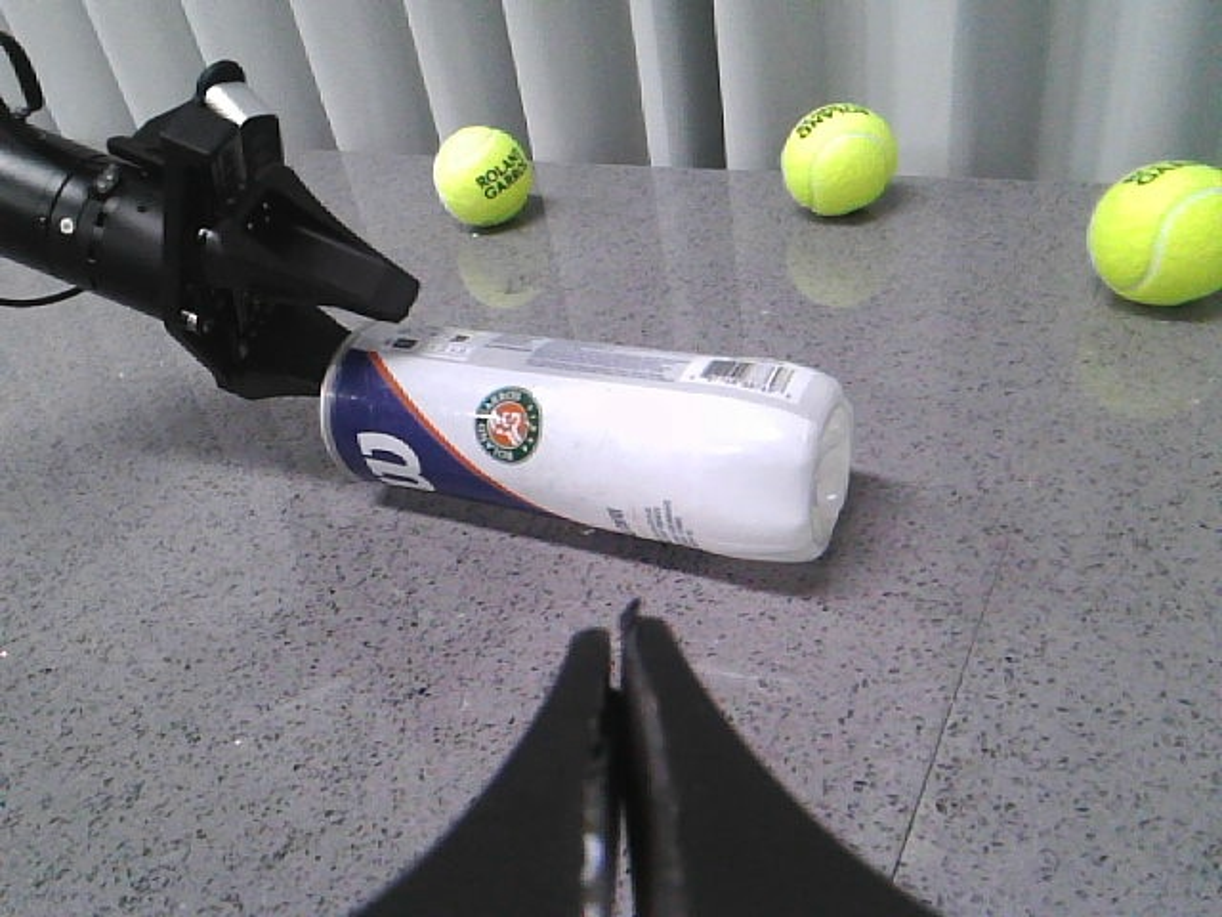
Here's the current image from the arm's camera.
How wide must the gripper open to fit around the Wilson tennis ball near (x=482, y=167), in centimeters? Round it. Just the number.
7
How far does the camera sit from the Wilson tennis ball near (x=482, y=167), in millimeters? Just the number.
636
